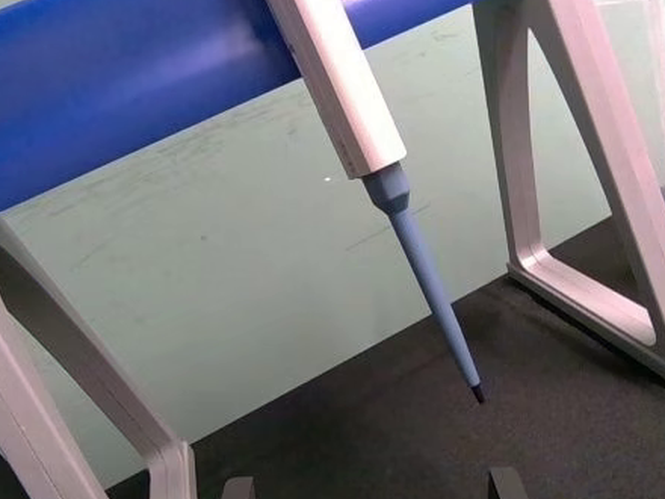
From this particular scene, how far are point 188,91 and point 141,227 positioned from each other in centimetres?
43.5

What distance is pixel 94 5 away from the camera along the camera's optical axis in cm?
23.6

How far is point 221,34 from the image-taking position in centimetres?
24.2

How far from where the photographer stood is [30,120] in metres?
0.236

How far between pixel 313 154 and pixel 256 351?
25.0 centimetres

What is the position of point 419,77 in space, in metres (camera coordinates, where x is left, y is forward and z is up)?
(-0.102, 0.697, 0.200)

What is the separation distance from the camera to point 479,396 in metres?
0.263

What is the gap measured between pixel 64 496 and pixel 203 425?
52.3 centimetres

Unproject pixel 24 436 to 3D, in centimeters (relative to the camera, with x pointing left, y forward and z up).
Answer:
(12.2, 23.6, -7.4)

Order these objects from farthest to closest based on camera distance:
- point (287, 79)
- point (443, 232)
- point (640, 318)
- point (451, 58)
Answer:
1. point (443, 232)
2. point (451, 58)
3. point (640, 318)
4. point (287, 79)

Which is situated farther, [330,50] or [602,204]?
[602,204]

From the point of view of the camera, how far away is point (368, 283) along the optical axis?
0.753m

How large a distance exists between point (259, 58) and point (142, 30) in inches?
1.84

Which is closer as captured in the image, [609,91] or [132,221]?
[609,91]

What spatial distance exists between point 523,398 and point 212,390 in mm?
491

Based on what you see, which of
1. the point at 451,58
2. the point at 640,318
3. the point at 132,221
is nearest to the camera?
the point at 640,318

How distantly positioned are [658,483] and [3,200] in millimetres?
298

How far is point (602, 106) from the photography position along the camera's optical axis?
0.262 metres

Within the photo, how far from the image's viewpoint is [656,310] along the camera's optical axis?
0.284m

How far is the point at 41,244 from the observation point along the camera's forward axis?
0.626m

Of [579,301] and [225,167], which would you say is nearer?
[579,301]

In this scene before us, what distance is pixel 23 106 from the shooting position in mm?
236

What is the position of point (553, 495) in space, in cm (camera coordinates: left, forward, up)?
(-10.2, 26.8, -11.3)
